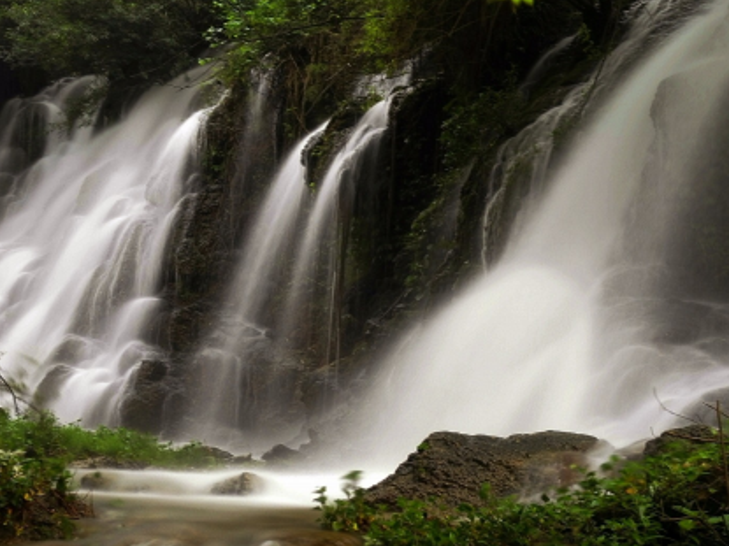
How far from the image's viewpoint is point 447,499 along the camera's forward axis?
6.35 metres

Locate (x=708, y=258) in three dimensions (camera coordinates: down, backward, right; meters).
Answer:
(-0.12, -10.63, 3.85)

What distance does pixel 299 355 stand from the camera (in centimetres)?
1429

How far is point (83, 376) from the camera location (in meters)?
15.0

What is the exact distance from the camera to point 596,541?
447 centimetres

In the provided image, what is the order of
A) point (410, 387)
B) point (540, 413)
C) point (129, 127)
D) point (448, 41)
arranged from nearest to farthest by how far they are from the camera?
1. point (540, 413)
2. point (410, 387)
3. point (448, 41)
4. point (129, 127)

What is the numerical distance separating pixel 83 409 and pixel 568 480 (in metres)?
9.91

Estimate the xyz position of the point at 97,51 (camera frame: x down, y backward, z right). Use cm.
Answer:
(-567, -2334, -693)

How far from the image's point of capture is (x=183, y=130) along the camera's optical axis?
1934 cm

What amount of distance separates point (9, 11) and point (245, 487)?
768 inches

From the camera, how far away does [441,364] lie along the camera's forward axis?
11290mm

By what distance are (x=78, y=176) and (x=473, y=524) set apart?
19.0 meters

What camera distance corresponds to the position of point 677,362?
30.7ft

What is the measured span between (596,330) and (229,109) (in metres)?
9.71

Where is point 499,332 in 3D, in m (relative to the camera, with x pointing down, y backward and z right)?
(0.75, -11.05, 1.61)

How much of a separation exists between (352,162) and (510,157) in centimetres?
284

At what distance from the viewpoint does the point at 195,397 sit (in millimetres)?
14419

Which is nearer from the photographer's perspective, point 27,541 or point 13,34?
point 27,541

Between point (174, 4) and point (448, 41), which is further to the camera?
point (174, 4)

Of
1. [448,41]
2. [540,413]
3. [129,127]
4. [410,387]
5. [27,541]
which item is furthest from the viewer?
[129,127]

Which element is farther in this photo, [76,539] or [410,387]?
[410,387]

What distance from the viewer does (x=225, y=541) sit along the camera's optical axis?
18.5ft

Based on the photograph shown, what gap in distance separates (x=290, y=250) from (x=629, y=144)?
18.4 feet
